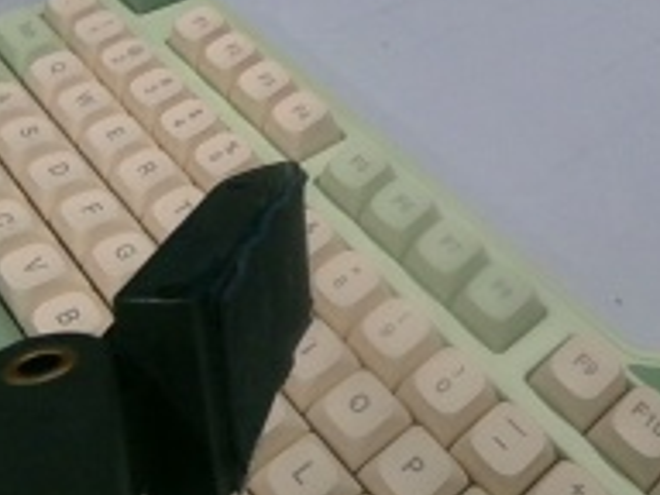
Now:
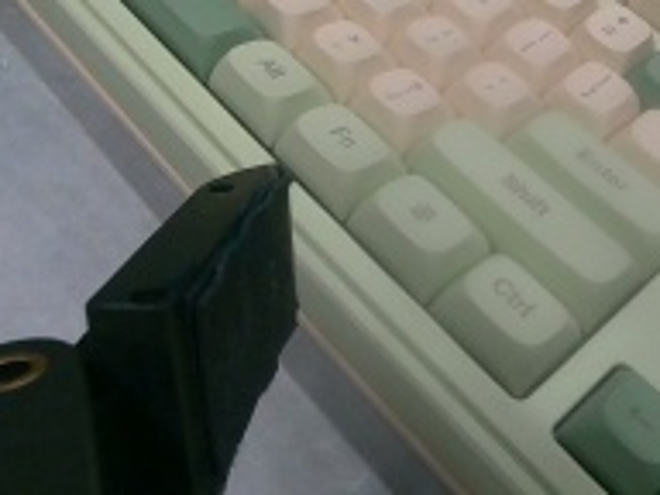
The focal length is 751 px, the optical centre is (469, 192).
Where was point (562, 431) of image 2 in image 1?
out of view
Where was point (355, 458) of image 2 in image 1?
out of view
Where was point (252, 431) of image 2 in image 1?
out of view
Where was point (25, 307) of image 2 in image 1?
out of view
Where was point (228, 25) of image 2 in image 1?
out of view
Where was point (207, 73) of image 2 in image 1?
out of view
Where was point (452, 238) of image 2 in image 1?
out of view
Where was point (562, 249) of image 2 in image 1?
out of view
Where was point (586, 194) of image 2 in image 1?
out of view
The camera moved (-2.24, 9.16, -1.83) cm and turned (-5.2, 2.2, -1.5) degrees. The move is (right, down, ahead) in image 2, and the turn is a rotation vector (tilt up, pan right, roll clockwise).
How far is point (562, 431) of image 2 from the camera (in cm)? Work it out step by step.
Match in image 1: out of view, so can't triangulate
Depth ≈ 12.6 cm
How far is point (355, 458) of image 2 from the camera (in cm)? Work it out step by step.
Match in image 1: out of view, so can't triangulate
Depth ≈ 13.6 cm
